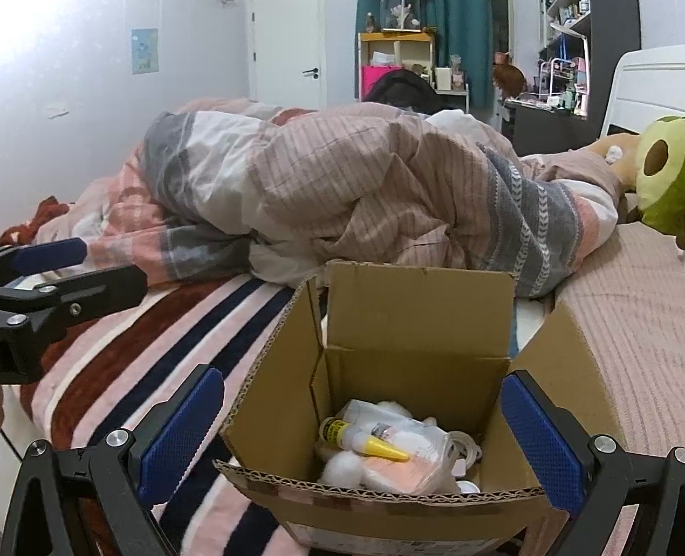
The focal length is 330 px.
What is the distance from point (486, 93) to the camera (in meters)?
2.26

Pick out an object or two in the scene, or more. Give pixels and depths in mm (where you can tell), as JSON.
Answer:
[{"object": "yellow cap", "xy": [371, 443], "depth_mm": 221}, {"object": "striped blanket", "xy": [155, 350], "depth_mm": 399}, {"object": "crumpled quilt", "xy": [360, 182], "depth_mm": 433}, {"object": "cardboard box", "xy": [413, 339], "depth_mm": 250}, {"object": "green avocado plush toy", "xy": [683, 176]}]

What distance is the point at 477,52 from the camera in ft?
6.82

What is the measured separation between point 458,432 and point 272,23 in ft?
12.25

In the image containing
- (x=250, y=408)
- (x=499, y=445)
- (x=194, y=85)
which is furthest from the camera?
(x=194, y=85)

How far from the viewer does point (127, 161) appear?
0.65 meters

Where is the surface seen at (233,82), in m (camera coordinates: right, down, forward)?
(-1.148, -2.002, 2.867)

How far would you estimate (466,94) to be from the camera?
221.7 centimetres

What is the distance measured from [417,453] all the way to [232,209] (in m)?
0.42

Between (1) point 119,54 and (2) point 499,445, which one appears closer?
(2) point 499,445

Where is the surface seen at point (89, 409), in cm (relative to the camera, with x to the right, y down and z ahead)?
(-31.6, 16.3, 29.9)

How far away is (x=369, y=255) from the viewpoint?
0.48 m

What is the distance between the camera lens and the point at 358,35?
2268mm

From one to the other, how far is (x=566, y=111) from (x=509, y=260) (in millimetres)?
1133

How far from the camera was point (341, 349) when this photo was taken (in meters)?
0.26

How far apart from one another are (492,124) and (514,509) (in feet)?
9.72

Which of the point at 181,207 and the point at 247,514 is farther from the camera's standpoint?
the point at 181,207

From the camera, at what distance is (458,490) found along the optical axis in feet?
0.69
